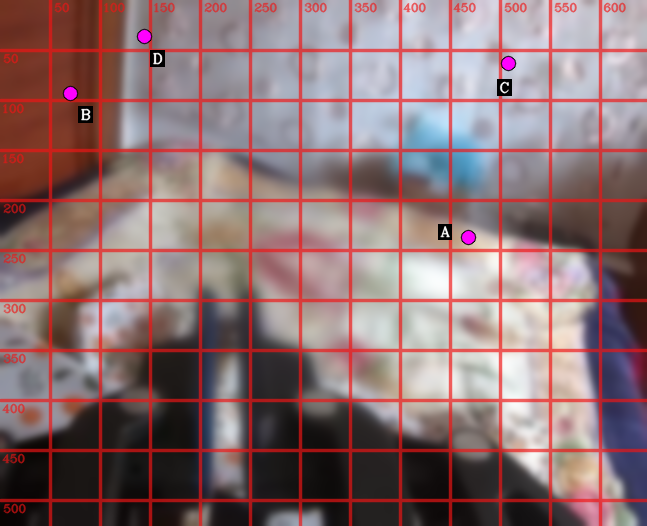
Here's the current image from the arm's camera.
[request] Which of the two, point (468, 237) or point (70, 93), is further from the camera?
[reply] Point (468, 237)
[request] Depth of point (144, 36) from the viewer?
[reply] 1.98 meters
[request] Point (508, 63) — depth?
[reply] 1.74 meters
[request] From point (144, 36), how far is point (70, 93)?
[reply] 1.06 meters
